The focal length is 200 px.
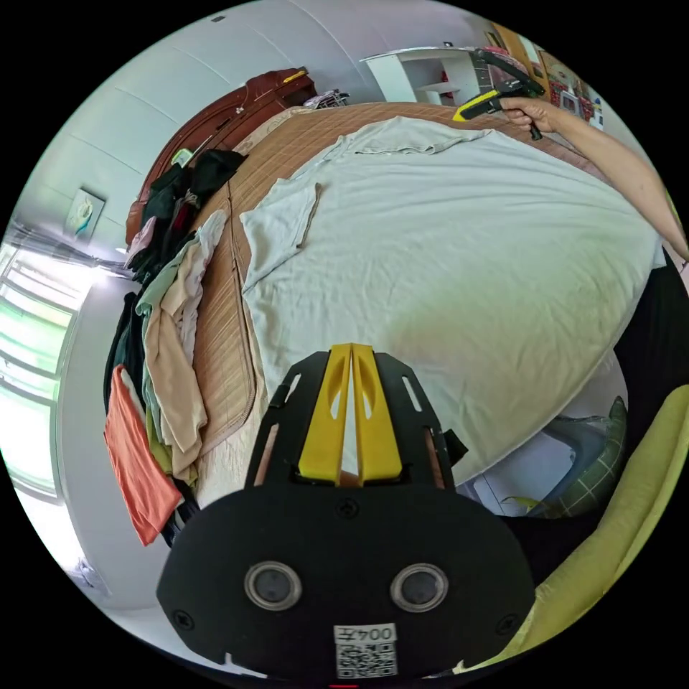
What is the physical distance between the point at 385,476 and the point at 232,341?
43.4 centimetres

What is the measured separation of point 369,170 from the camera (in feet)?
1.147

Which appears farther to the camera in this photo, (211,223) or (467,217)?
(211,223)

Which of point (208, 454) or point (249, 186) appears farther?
point (249, 186)

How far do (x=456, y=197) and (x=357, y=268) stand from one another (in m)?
0.210

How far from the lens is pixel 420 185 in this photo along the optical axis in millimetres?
283

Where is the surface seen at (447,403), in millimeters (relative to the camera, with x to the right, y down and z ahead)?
(95, 50, 178)

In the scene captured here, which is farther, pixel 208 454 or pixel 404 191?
pixel 208 454

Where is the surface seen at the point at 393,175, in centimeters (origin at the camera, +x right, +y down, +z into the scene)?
(9.2, -35.9, 31.6)

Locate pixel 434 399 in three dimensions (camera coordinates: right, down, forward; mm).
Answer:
(86, 48, 189)

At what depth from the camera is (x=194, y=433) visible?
1.212 feet

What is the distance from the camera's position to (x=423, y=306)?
0.226m

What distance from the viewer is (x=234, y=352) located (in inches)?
15.13

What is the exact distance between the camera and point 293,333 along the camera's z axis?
0.311 m

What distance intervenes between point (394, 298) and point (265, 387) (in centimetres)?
23.3

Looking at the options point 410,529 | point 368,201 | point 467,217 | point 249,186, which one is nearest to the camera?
point 410,529

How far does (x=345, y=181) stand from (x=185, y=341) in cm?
60.7

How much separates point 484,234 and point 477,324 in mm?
140

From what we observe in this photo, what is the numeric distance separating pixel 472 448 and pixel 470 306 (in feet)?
0.484

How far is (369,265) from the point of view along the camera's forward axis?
0.932 ft

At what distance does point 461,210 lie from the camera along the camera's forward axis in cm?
23.5

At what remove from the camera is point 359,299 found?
0.275 metres

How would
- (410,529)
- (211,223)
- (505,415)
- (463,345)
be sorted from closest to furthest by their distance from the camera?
1. (410,529)
2. (505,415)
3. (463,345)
4. (211,223)
